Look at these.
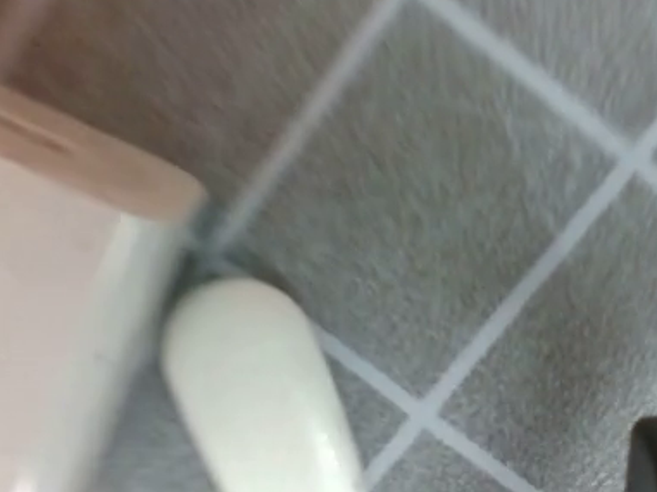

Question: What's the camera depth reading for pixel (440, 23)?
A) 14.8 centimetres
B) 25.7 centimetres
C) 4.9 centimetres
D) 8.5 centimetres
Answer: A

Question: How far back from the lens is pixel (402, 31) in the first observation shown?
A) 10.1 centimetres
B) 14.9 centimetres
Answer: B

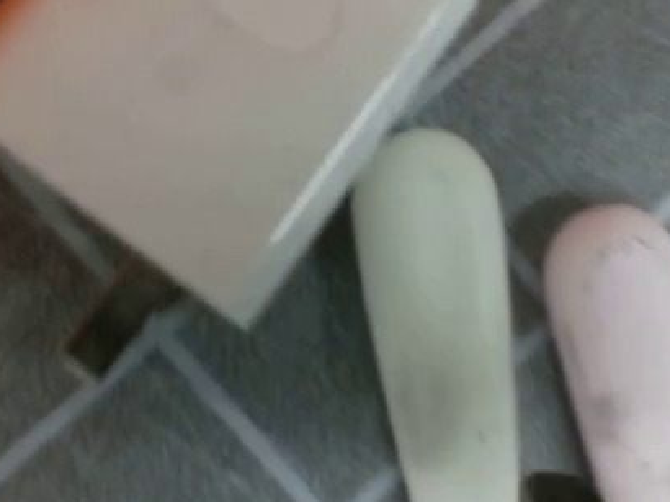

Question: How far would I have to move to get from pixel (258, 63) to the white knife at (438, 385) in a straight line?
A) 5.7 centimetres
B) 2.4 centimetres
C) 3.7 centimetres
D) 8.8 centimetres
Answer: A

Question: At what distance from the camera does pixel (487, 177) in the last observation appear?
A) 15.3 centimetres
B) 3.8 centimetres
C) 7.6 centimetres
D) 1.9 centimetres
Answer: A

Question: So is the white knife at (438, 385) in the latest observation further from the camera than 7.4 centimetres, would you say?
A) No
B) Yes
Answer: B

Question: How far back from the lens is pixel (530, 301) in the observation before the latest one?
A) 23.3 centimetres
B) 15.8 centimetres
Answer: B

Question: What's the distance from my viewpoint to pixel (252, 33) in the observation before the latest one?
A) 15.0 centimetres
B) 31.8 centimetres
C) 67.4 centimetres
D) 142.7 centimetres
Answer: A

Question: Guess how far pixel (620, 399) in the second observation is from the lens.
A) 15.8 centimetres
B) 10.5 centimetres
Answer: A

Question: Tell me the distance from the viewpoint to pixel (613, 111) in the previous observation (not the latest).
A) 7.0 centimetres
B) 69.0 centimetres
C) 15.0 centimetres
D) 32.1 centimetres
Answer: C

